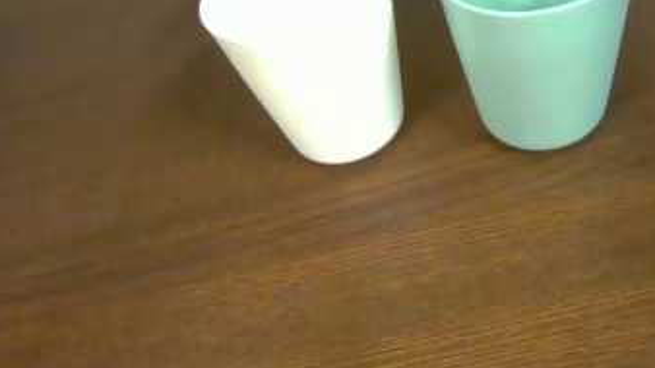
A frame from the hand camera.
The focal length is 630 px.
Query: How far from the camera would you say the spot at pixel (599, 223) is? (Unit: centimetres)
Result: Approx. 23.9 centimetres.
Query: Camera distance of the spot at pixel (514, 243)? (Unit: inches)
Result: Approx. 9.7 inches.
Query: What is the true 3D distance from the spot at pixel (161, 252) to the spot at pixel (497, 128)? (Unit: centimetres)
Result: Approx. 16.3 centimetres.
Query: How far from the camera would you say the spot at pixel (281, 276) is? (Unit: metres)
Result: Approx. 0.274 metres.
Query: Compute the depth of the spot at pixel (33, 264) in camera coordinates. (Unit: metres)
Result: Approx. 0.326 metres.
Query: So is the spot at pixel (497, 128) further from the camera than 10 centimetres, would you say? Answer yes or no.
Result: Yes.
